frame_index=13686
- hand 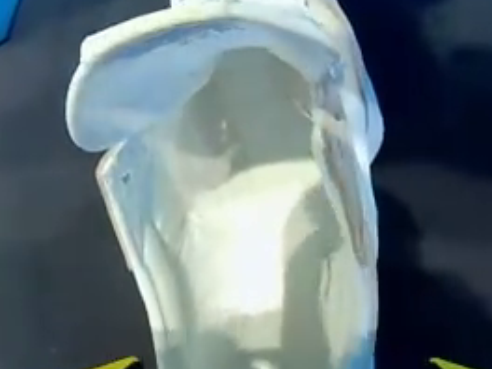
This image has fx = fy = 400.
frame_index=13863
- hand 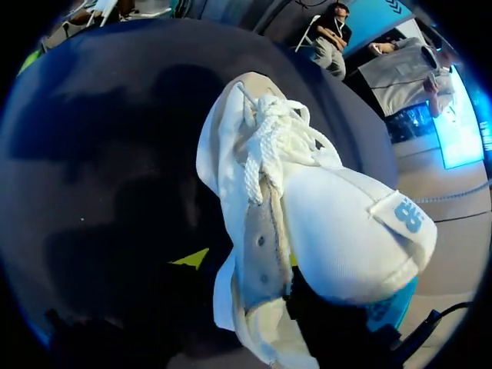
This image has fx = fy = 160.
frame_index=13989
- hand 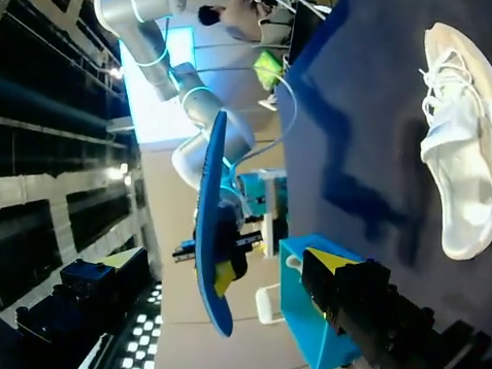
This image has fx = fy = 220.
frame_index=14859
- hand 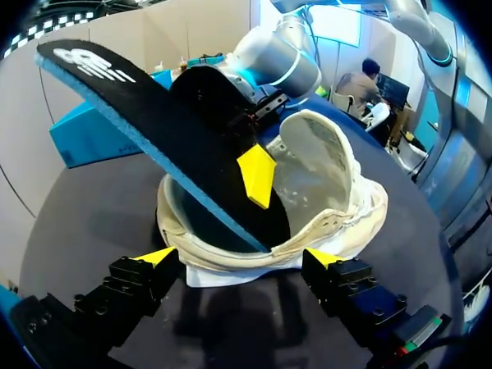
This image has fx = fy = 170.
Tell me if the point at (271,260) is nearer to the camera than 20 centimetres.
Yes.

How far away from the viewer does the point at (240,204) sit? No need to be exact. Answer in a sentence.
I'd estimate 10 centimetres.

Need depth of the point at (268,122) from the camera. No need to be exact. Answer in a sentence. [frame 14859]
It's roughly 18 centimetres from the lens.

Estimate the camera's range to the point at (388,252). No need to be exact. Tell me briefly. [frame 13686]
Depth: 21 centimetres.

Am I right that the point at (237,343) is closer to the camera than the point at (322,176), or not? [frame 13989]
No.

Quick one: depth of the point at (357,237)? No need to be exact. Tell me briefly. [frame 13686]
About 12 centimetres.

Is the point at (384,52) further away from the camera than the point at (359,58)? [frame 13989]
No.

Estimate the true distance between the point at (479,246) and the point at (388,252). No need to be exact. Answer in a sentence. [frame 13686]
That's roughly 6 centimetres.

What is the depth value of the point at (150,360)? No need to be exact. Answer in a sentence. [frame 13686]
It's 22 centimetres away.

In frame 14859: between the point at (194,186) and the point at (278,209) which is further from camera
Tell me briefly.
The point at (278,209), I'd say.

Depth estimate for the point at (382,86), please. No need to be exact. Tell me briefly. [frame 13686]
Depth: 23 centimetres.

